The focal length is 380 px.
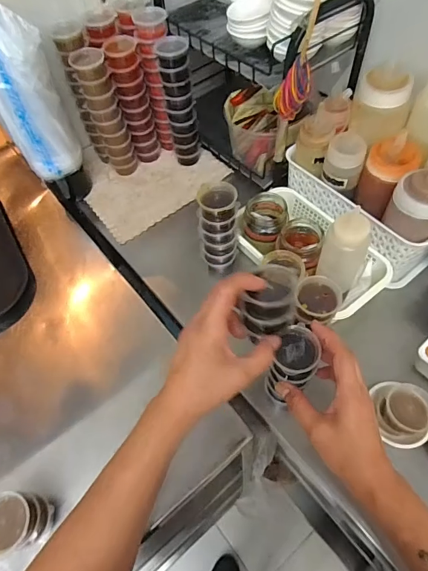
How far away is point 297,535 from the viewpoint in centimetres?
109.9

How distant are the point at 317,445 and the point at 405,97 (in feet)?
1.386

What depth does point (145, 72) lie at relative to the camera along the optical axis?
2.067 feet

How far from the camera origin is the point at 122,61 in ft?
1.925

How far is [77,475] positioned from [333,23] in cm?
66.7

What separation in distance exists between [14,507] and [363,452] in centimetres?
33.5

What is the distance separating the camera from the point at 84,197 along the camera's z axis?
70.4 centimetres

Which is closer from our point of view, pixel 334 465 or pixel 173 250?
pixel 334 465

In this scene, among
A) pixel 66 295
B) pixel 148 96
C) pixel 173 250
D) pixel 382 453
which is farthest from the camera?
pixel 173 250

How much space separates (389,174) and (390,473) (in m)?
0.349

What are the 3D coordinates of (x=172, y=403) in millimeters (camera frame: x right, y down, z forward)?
(-35, 100, 322)

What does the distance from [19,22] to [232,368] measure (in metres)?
0.497

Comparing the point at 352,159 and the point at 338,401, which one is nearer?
the point at 338,401

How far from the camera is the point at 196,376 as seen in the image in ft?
1.060

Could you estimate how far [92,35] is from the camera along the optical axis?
59.6 centimetres

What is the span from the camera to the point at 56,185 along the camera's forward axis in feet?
2.270

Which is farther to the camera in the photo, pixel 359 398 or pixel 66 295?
pixel 66 295

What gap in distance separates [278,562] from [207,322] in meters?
1.095

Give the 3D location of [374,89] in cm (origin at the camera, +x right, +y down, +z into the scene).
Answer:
(19.7, -24.0, 46.7)

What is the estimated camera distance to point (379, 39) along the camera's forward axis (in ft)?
1.768

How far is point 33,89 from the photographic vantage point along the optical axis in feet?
1.699

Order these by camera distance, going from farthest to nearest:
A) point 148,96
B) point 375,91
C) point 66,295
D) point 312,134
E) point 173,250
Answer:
point 173,250 → point 148,96 → point 66,295 → point 312,134 → point 375,91

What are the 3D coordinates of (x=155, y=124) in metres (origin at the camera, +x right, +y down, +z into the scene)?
(-0.111, -0.301, 0.714)
